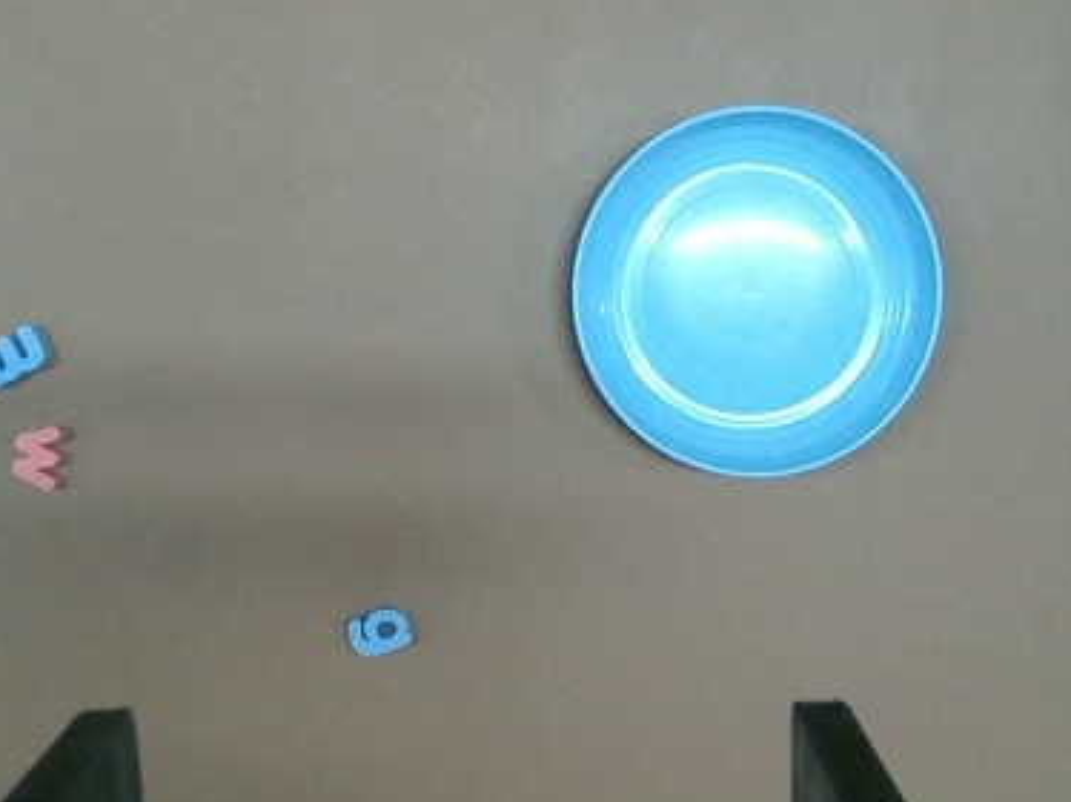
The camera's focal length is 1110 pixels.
To pick up the blue plate, how wide is it across?
[A] 11.8 centimetres
[B] 4.3 centimetres
[C] 19.5 centimetres
[D] 7.1 centimetres
Answer:
C
Please tell me the depth of the blue plate as seen from the camera.
[A] 239.3 centimetres
[B] 60.2 centimetres
[C] 120.0 centimetres
Answer:
B
